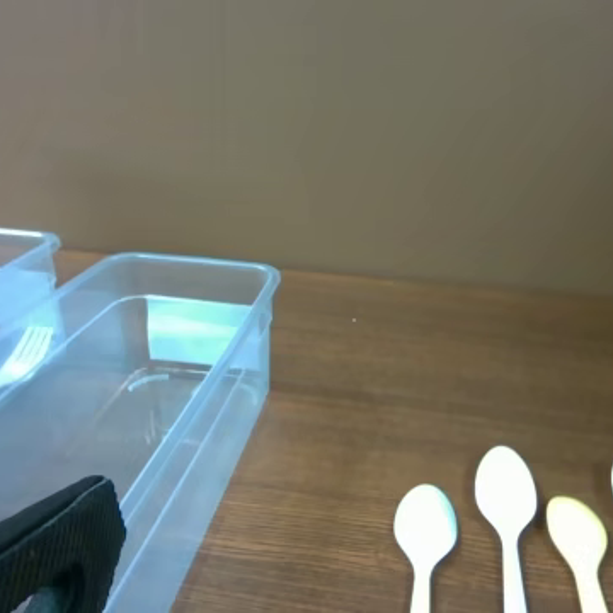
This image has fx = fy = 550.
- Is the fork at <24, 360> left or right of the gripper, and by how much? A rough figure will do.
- 23 cm to the left
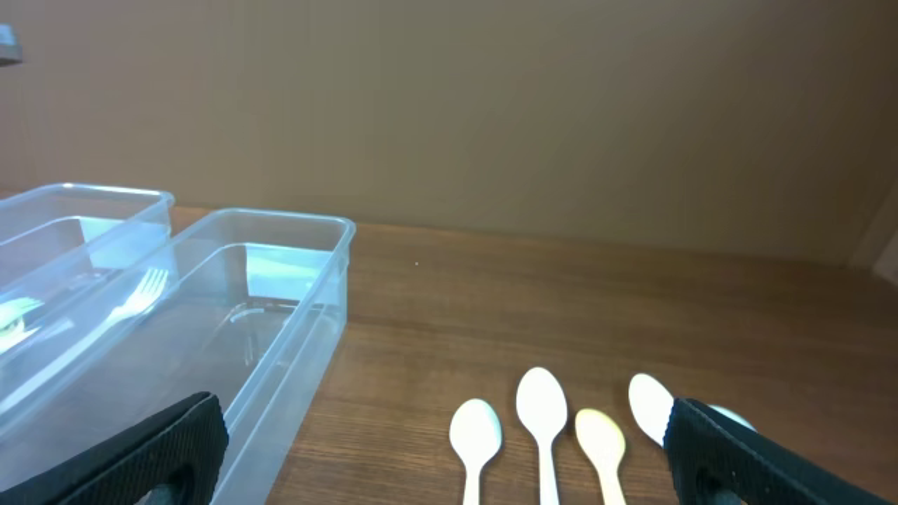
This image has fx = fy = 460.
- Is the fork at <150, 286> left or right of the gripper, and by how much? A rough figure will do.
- 22 cm to the left
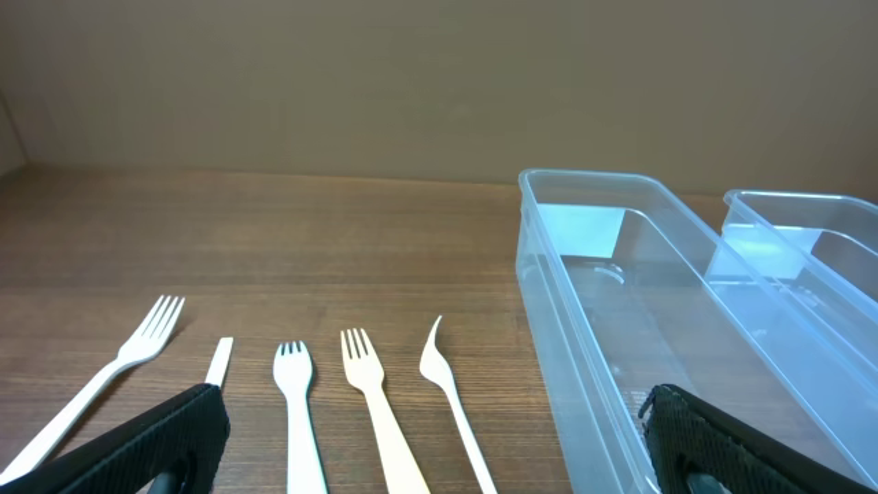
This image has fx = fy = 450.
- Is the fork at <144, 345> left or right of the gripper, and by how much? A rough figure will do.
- 22 cm to the left
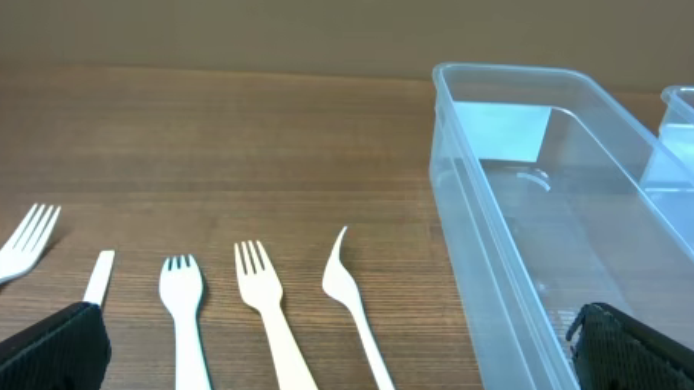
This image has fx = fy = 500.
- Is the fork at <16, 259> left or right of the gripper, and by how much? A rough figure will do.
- 22 cm to the left
